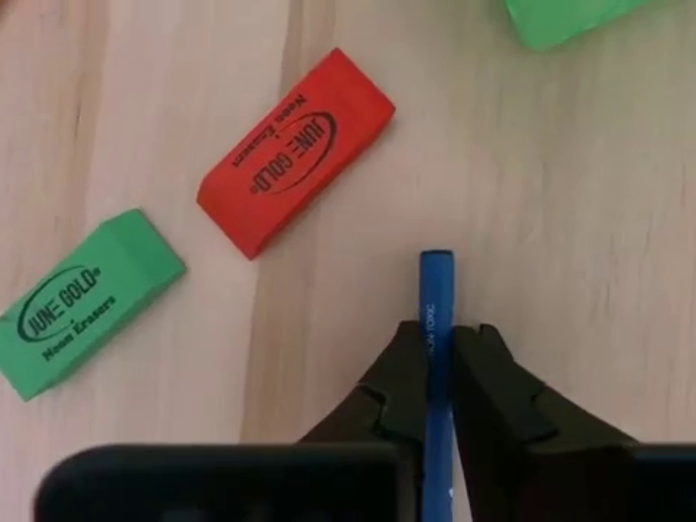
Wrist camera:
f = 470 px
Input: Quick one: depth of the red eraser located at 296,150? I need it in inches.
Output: 3.7 in from the camera.
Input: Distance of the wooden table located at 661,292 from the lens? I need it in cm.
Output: Roughly 9.0 cm.
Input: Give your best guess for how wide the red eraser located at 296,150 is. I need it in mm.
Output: About 18 mm.
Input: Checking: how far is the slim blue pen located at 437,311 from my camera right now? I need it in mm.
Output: The depth is 92 mm.
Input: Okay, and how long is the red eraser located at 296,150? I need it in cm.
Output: I'd put the red eraser located at 296,150 at 4.2 cm.
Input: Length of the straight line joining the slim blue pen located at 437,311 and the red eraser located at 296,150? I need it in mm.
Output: About 42 mm apart.
